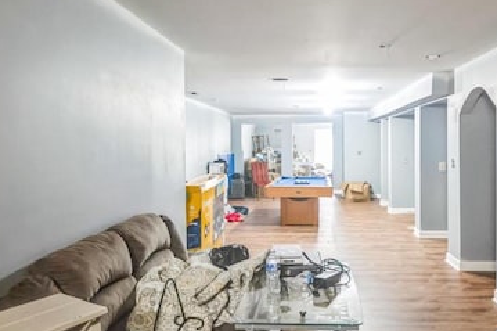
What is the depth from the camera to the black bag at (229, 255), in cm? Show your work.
Edge pixels: (210, 260), (249, 250)
Physical span parallel to the image plane ≈ 32.0 cm
Span in pixels = √((249 - 210)² + (260 - 250)²) = 40 px
Focal length ≈ 380 px
Distance = focal length · physical span / span in pixels = 380 · 32.0 / 40 = 304.0 cm
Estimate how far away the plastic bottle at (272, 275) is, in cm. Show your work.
Edge pixels: (271, 251), (275, 294)
Physical span parallel to the image plane ≈ 25.0 cm
Span in pixels = √((275 - 271)² + (294 - 251)²) = 43 px
Distance = focal length · physical span / span in pixels = 380 · 25.0 / 43 = 220.9 cm
